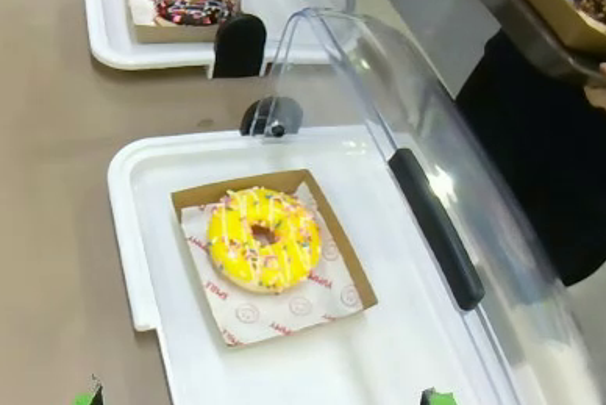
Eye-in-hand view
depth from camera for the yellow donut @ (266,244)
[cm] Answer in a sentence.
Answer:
The depth of the yellow donut @ (266,244) is 45 centimeters.
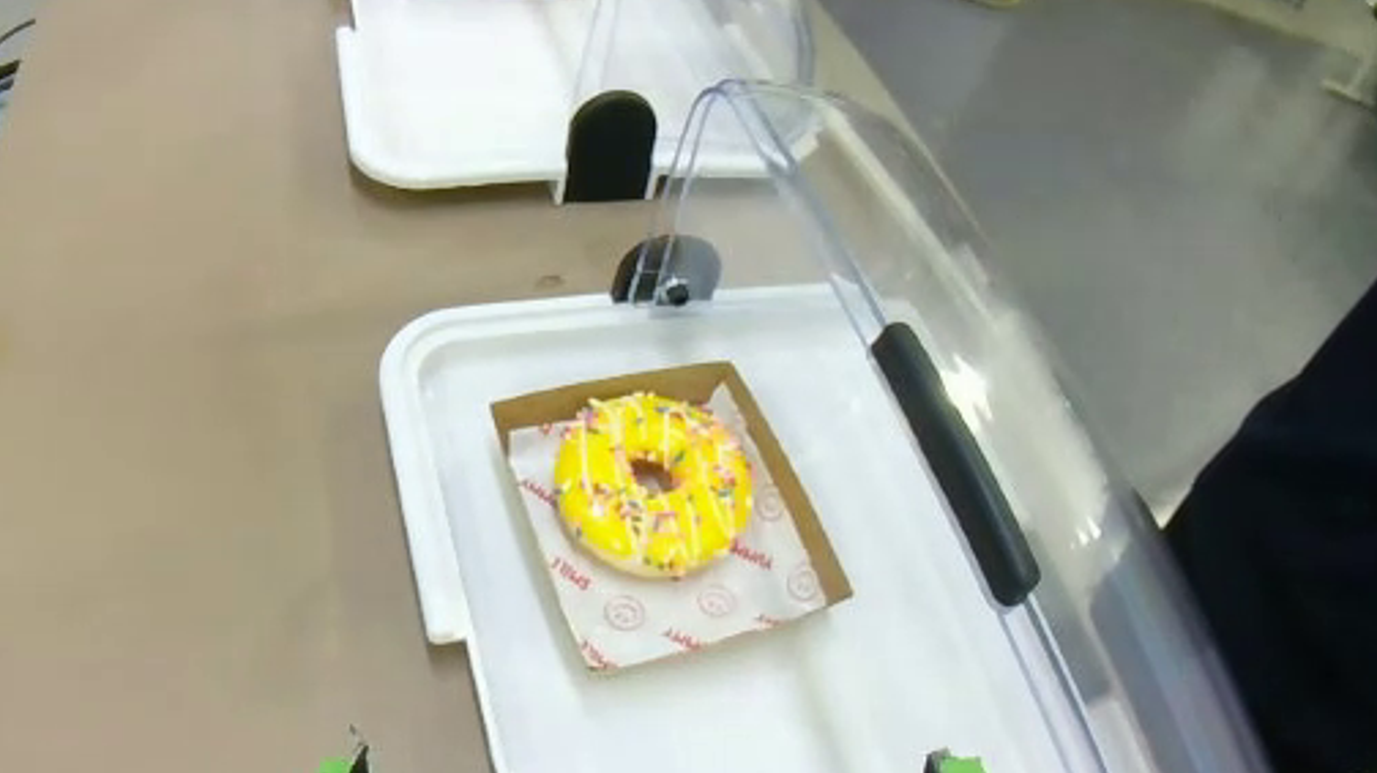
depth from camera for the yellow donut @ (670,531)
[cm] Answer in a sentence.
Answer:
The depth of the yellow donut @ (670,531) is 44 centimeters.
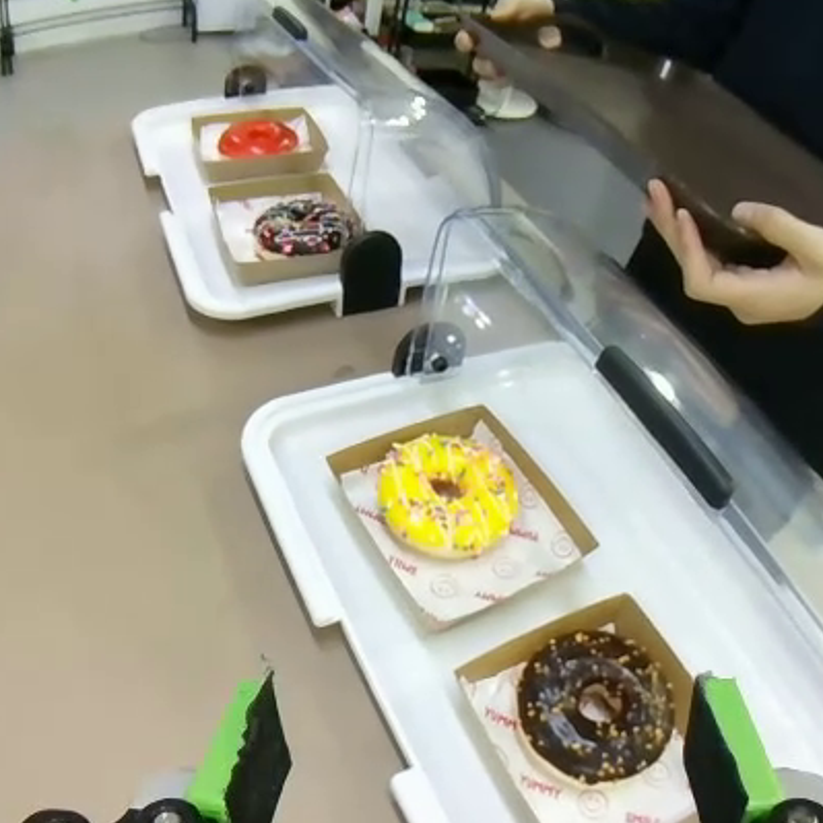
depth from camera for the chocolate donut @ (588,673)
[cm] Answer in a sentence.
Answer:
The depth of the chocolate donut @ (588,673) is 41 centimeters.
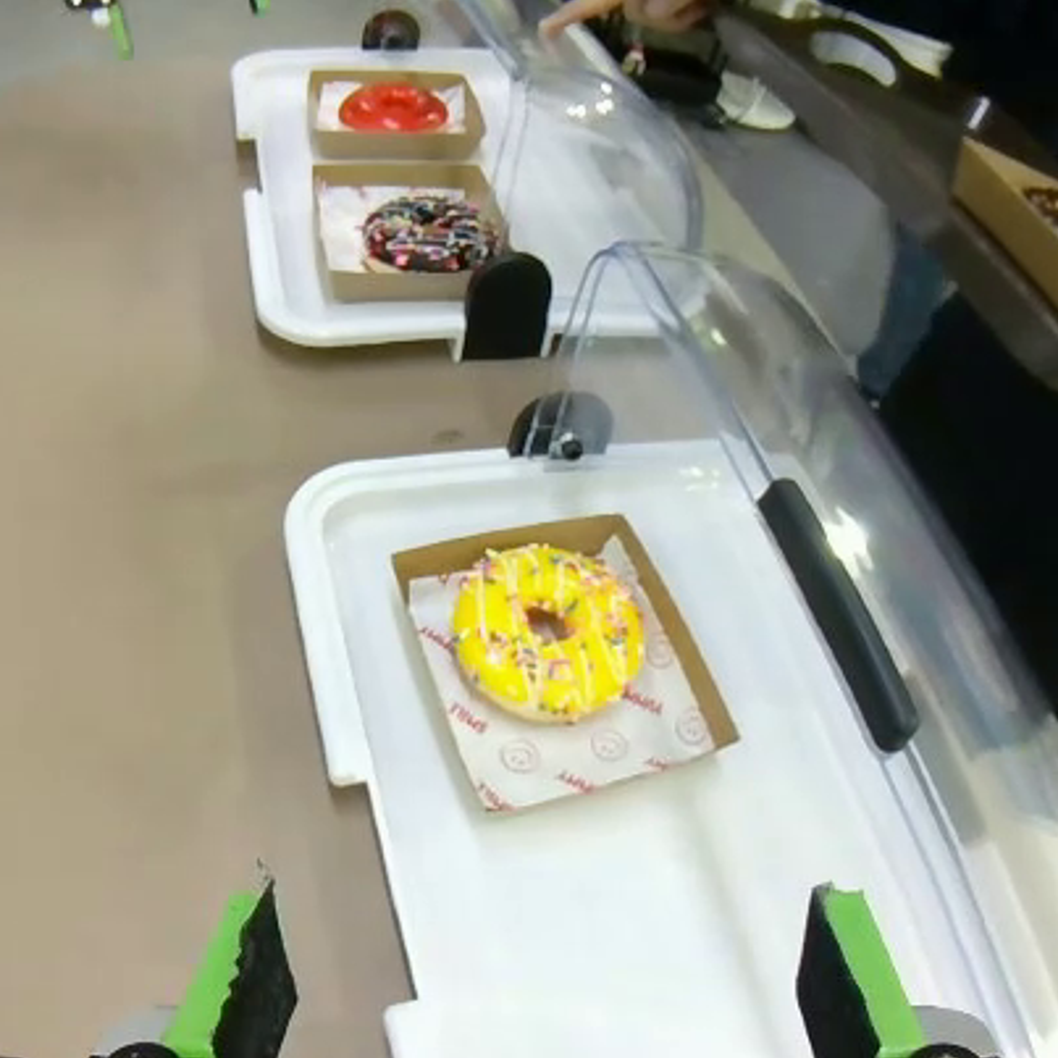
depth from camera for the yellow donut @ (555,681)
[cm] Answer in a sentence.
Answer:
The depth of the yellow donut @ (555,681) is 44 centimeters.
